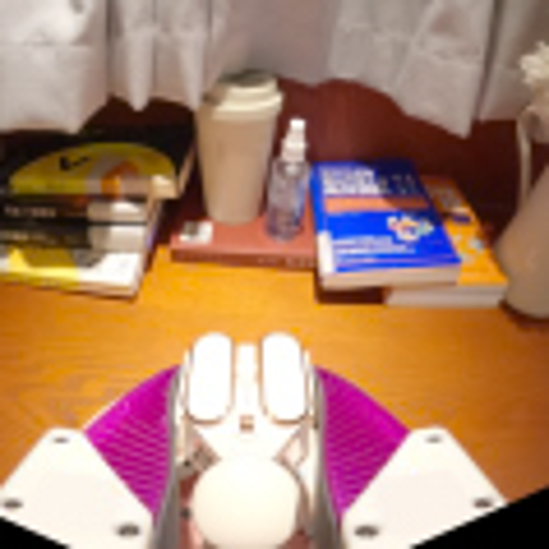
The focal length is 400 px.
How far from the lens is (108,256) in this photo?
40.4 centimetres

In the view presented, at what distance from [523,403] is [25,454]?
1.527 ft

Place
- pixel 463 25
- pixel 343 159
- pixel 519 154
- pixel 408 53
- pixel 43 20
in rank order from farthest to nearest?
pixel 343 159, pixel 519 154, pixel 408 53, pixel 463 25, pixel 43 20

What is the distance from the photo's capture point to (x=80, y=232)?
39.4 cm

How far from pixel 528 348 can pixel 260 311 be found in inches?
12.32

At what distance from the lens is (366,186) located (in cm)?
49.6

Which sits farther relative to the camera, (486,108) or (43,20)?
(486,108)

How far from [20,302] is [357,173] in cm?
44.5

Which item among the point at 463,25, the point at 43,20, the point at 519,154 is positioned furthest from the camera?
the point at 519,154

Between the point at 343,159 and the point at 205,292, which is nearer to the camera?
the point at 205,292

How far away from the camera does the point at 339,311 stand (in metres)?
0.422

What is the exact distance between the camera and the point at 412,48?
12.94 inches

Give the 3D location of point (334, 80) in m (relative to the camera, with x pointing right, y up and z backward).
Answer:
(0.080, 0.241, -0.465)

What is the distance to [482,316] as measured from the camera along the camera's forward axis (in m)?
0.427

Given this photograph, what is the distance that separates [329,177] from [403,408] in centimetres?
30.6

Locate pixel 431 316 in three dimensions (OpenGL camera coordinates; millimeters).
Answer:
(174, -50, -424)

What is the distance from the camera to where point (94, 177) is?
1.298 ft

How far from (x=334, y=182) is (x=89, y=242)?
1.004ft

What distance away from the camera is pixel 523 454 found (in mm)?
299

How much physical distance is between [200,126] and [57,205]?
0.592 ft

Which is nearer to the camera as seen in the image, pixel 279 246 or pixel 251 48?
pixel 251 48

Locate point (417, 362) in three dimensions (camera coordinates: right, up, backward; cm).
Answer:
(14.2, -9.0, -37.9)

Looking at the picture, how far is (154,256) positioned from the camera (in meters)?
0.454
